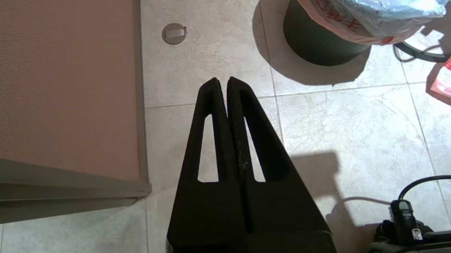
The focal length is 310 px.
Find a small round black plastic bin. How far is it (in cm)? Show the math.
Pixel: (316, 44)
Edges: (284, 17), (349, 60)
Size in pixels = √((349 - 284)² + (60 - 17)²) = 78 px
Real size ≈ 17.6 cm
Distance from the camera = focal length × real size / size in pixels = 310 × 17.6 / 78 = 69.9 cm
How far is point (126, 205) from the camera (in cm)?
61.9
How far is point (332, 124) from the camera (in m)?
0.693
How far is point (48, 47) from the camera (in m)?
0.274
